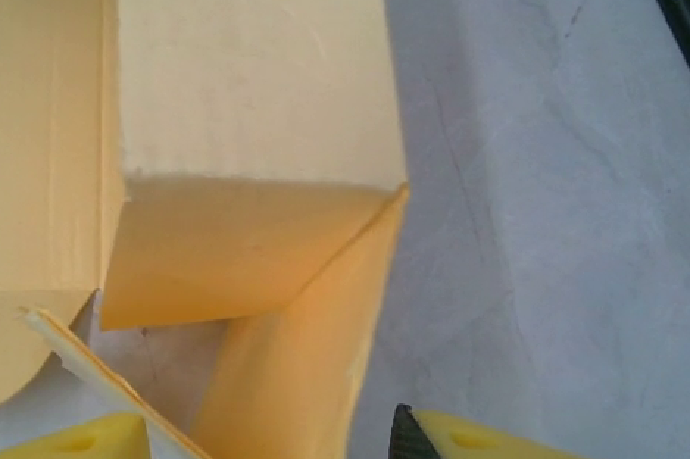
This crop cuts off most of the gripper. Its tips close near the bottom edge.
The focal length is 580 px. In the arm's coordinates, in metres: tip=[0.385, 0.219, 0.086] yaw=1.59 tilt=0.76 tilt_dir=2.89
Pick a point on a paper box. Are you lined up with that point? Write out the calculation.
Paper box: at (61, 66)
Where the gripper would land, going straight down: (216, 422)
Gap right in the picture ~ -0.048 m
Gap up in the picture ~ 0.105 m
Picture right, in the arm's axes = (cos(yaw), sin(yaw)) = (cos(1.59), sin(1.59)) = (-0.019, 1.000)
Picture up, in the arm's axes = (-sin(yaw), cos(yaw)) = (-1.000, -0.019)
Move = gap right * picture right + gap up * picture up = -0.048 * (-0.019, 1.000) + 0.105 * (-1.000, -0.019) = (-0.104, -0.050) m
New position = tip + move = (0.385, 0.219) + (-0.104, -0.050) = (0.281, 0.169) m
Length of the move = sqrt((-0.104)**2 + (-0.050)**2) = 0.115 m
Lined up (within 0.02 m)? 0.115 >= 0.02, so no
